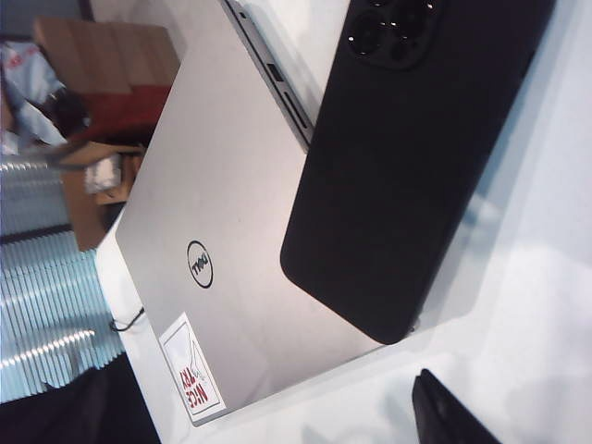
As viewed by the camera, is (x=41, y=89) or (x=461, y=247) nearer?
(x=461, y=247)

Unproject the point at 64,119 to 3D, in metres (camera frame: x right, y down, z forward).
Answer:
(-0.765, -0.325, 1.364)

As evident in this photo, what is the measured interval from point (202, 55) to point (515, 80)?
0.652 feet

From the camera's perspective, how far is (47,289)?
6.607 feet

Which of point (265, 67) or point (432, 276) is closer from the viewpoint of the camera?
point (432, 276)

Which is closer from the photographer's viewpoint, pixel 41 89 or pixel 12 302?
pixel 41 89

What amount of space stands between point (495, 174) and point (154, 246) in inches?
12.74

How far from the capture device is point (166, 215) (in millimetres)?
371

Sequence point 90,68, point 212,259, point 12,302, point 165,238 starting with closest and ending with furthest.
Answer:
point 212,259 → point 165,238 → point 90,68 → point 12,302

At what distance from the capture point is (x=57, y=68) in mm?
1356

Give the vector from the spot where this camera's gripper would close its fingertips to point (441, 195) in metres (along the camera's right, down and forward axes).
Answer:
(0.066, -0.047, 0.077)

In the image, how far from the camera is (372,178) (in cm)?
19.1

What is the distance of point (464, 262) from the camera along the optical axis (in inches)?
7.44

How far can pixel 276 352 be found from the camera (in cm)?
28.7

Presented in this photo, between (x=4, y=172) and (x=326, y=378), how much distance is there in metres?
2.202

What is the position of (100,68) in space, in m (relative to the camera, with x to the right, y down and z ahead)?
(-0.689, -0.520, 1.450)

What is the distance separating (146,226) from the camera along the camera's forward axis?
410 mm

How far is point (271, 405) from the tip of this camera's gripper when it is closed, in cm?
27.2

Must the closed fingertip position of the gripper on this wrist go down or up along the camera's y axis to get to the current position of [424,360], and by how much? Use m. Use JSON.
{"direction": "down", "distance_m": 0.034}

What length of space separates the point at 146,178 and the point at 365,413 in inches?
10.64

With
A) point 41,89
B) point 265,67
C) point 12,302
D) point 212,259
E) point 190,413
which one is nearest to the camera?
point 265,67

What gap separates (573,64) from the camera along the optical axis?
5.71 inches

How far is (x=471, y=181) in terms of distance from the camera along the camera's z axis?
16.7 cm

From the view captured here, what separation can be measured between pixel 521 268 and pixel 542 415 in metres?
0.064

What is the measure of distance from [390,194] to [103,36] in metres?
1.638

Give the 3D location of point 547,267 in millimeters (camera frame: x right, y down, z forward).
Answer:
(95, 18, 163)

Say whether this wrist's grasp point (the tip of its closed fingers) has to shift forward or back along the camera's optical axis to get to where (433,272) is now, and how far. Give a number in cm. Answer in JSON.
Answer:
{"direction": "forward", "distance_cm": 8.5}
